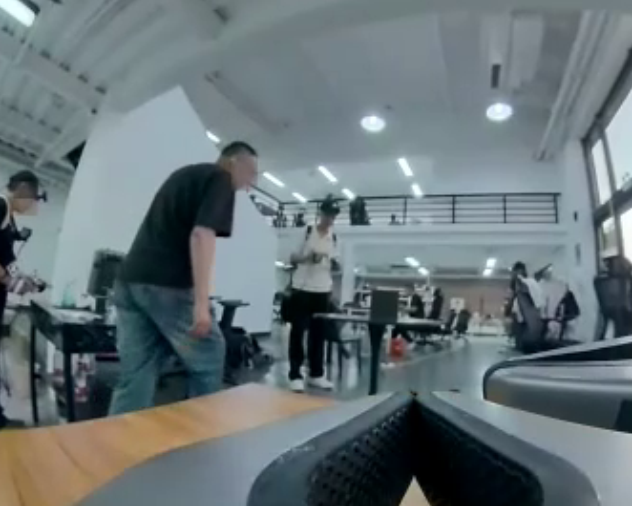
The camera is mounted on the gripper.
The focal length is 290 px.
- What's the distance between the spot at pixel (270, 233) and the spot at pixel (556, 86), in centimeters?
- 652.5 cm
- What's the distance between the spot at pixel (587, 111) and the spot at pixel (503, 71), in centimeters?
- 184.5 cm
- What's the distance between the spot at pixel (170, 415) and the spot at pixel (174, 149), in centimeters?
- 378.5 cm
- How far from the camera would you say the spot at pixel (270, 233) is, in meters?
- 6.119 m
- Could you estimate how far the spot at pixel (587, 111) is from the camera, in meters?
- 3.485 m
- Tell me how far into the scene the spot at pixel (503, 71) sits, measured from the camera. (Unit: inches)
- 157.8 in
